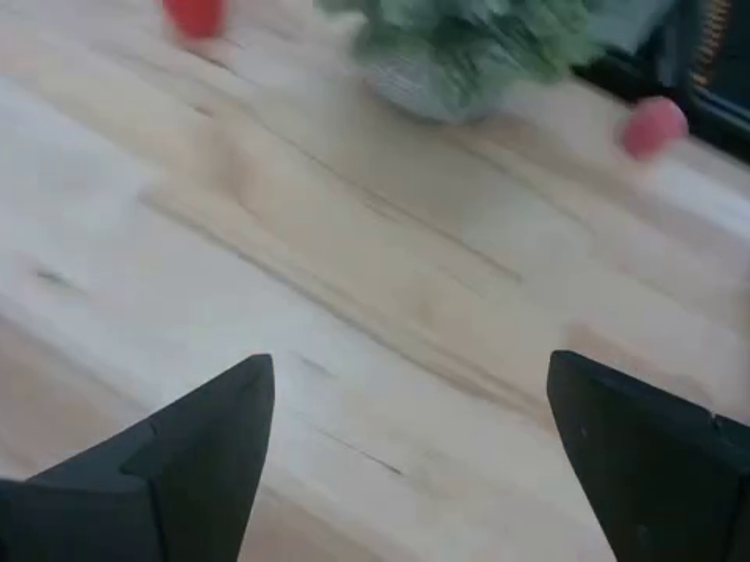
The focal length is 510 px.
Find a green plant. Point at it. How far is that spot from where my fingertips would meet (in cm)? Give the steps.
Where the fingertips would meet: at (413, 369), depth ≈ 10.9 cm
Green plant: at (496, 41), depth ≈ 20.4 cm
Forward = object depth - fingertip depth = 20.4 - 10.9 = 9.5 cm
Right of the fingertips ≈ 4.3 cm
Down from the fingertips ≈ -11.7 cm
Total distance = √(forward² + right² + down²) = √(9.5² + 4.3² + (-11.7)²) = 15.7 cm
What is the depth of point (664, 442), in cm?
7.1
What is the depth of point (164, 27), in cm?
30.4
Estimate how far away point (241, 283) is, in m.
0.234
